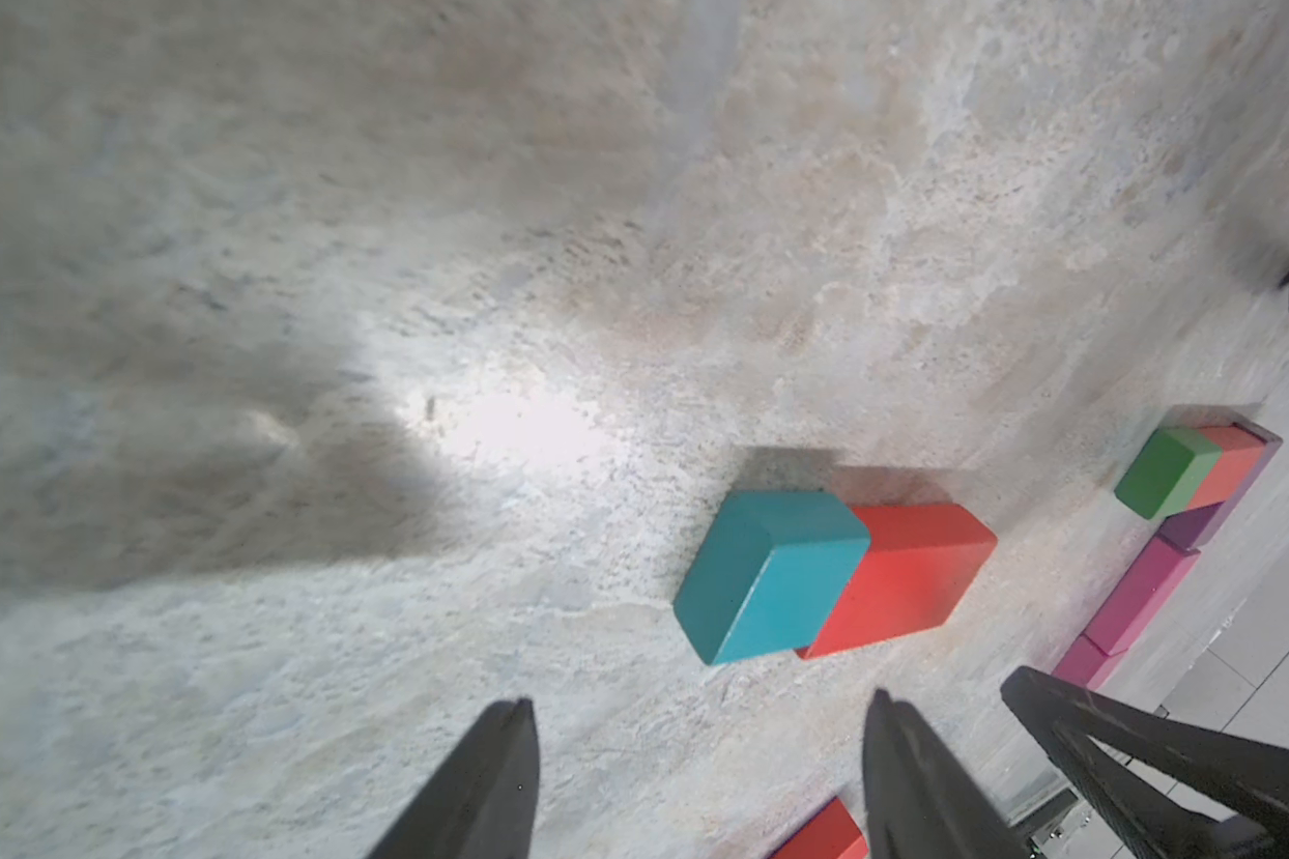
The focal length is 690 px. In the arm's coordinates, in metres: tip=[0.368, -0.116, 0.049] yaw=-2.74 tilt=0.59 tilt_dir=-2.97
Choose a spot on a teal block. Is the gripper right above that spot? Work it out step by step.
Teal block: at (783, 545)
Going straight down, the gripper lands at: (595, 546)
Offset right in the picture ~ 0.029 m
Offset up in the picture ~ -0.005 m
Picture right, in the arm's axes = (cos(yaw), sin(yaw)) = (cos(-2.74), sin(-2.74)) = (-0.920, -0.391)
Picture up, in the arm's axes = (-sin(yaw), cos(yaw)) = (0.391, -0.920)
Move = offset right * picture right + offset up * picture up = 0.029 * (-0.920, -0.391) + (-0.005) * (0.391, -0.920) = (-0.029, -0.007) m
Goal = tip + move = (0.368, -0.116) + (-0.029, -0.007) = (0.339, -0.123) m
Length of the move = sqrt((-0.029)**2 + (-0.007)**2) = 0.030 m
Lined up (within 0.02 m)? 0.030 >= 0.02, so no
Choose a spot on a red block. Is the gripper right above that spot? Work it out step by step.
Red block: at (929, 541)
Going straight down, the gripper lands at: (595, 546)
Offset right in the picture ~ 0.075 m
Offset up in the picture ~ -0.033 m
Picture right, in the arm's axes = (cos(yaw), sin(yaw)) = (cos(-2.74), sin(-2.74)) = (-0.920, -0.391)
Picture up, in the arm's axes = (-sin(yaw), cos(yaw)) = (0.391, -0.920)
Move = offset right * picture right + offset up * picture up = 0.075 * (-0.920, -0.391) + (-0.033) * (0.391, -0.920) = (-0.082, 0.001) m
Goal = tip + move = (0.368, -0.116) + (-0.082, 0.001) = (0.286, -0.115) m
Length of the move = sqrt((-0.082)**2 + 0.001**2) = 0.082 m
Lined up (within 0.02 m)? 0.082 >= 0.02, so no
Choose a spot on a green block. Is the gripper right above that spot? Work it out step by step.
Green block: at (1171, 467)
Going straight down, the gripper lands at: (595, 546)
Offset right in the picture ~ 0.212 m
Offset up in the picture ~ -0.084 m (as if seen from straight overhead; perspective puts the point's pixel above the landing spot)
Picture right, in the arm's axes = (cos(yaw), sin(yaw)) = (cos(-2.74), sin(-2.74)) = (-0.920, -0.391)
Picture up, in the arm's axes = (-sin(yaw), cos(yaw)) = (0.391, -0.920)
Move = offset right * picture right + offset up * picture up = 0.212 * (-0.920, -0.391) + (-0.084) * (0.391, -0.920) = (-0.228, -0.006) m
Goal = tip + move = (0.368, -0.116) + (-0.228, -0.006) = (0.140, -0.122) m
Length of the move = sqrt((-0.228)**2 + (-0.006)**2) = 0.228 m
Lined up (within 0.02 m)? 0.228 >= 0.02, so no
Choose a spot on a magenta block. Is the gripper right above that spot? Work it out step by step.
Magenta block: at (1157, 571)
Going straight down, the gripper lands at: (595, 546)
Offset right in the picture ~ 0.267 m
Offset up in the picture ~ -0.177 m
Picture right, in the arm's axes = (cos(yaw), sin(yaw)) = (cos(-2.74), sin(-2.74)) = (-0.920, -0.391)
Picture up, in the arm's axes = (-sin(yaw), cos(yaw)) = (0.391, -0.920)
Move = offset right * picture right + offset up * picture up = 0.267 * (-0.920, -0.391) + (-0.177) * (0.391, -0.920) = (-0.315, 0.058) m
Goal = tip + move = (0.368, -0.116) + (-0.315, 0.058) = (0.053, -0.058) m
Length of the move = sqrt((-0.315)**2 + 0.058**2) = 0.320 m
Lined up (within 0.02 m)? 0.320 >= 0.02, so no
